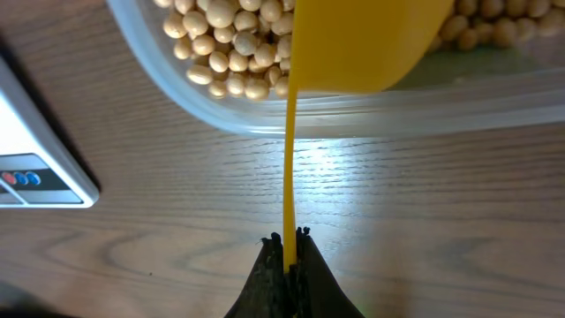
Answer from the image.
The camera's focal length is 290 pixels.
**Question:** What's the depth to point [124, 98]?
**Answer:** 0.186 m

**Question:** Distance between point [143, 236] and point [124, 98] please
**Answer:** 0.143 m

**Question:** Tell me the distance between point [534, 230] and point [35, 59].
**Answer:** 0.332 m

**Question:** Please tell me the depth of point [35, 59] as seen from the camera.
**Answer:** 0.184 m

**Question:** does the camera sit more than 0.2 m from point [26, 231]
**Answer:** yes

**Question:** What is the distance between point [409, 138] and point [26, 231], measured point to point?
**Answer:** 0.400 m

**Question:** Depth of point [143, 236] minus depth of point [409, 138]?
**Answer:** 0.111 m

